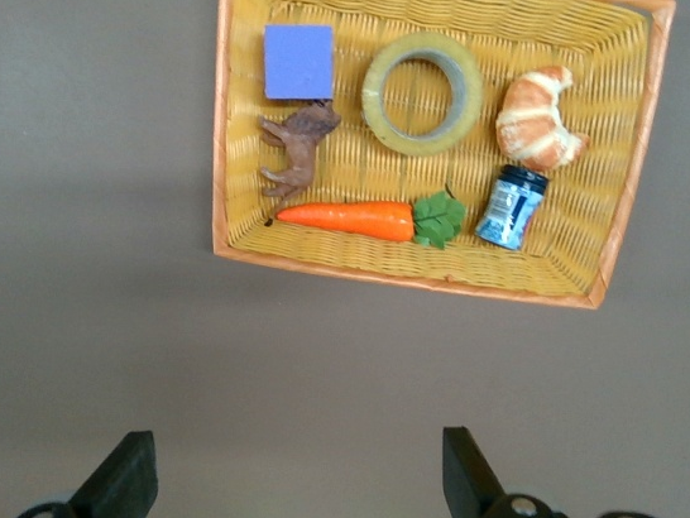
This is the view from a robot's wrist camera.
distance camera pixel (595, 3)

It's about 42.2cm away.

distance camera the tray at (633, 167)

It's about 45.5cm away.

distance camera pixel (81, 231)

It's about 53.4cm away.

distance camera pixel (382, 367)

It's about 57.2cm away.

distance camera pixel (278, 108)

It's about 49.3cm away.

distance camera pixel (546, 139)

It's about 46.3cm away.

